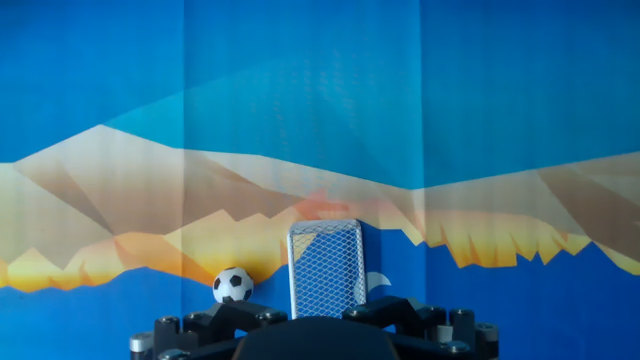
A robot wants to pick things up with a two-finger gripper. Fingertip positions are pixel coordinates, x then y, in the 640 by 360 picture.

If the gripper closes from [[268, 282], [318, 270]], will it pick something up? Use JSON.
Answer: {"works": true}

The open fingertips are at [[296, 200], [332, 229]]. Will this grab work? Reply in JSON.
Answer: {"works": false, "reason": "slips"}

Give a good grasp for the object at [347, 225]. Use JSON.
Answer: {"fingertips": [[277, 273], [307, 269]]}

